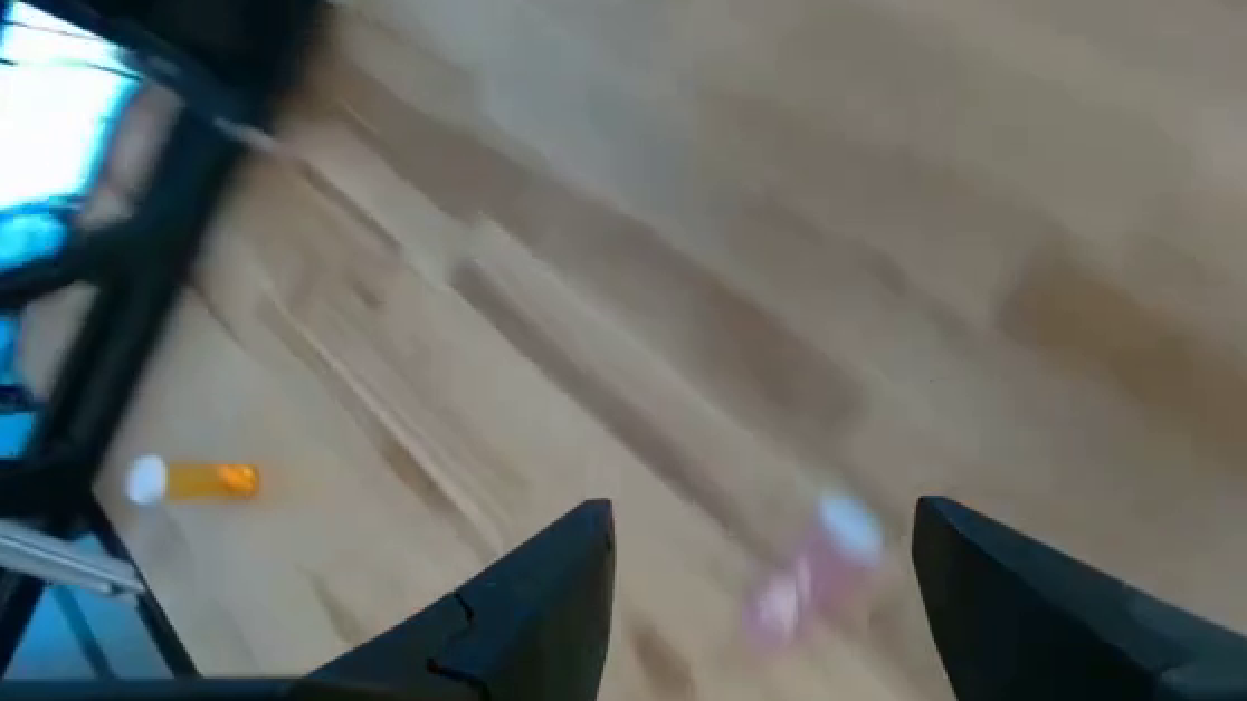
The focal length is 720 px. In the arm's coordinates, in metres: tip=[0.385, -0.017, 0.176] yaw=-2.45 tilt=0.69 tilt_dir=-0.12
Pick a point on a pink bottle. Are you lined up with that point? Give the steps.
Pink bottle: pixel (805, 568)
Spot straight below the gripper: (978, 505)
Error right in the picture ≈ -0.066 m
Error up in the picture ≈ -0.026 m
Picture right, in the arm's axes = (cos(yaw), sin(yaw)) = (cos(-2.45), sin(-2.45)) = (-0.770, -0.638)
Picture up, in the arm's axes = (-sin(yaw), cos(yaw)) = (0.638, -0.770)
Move = error right · picture right + error up · picture up = -0.066 · (-0.770, -0.638) + (-0.026) · (0.638, -0.770) = (0.034, 0.062) m
Goal = tip + move = (0.385, -0.017) + (0.034, 0.062) = (0.419, 0.045) m
Distance to move = √(0.034² + 0.062²) = 0.071 m
Lined up (within 0.02 m)? 0.071 ≥ 0.02, so no
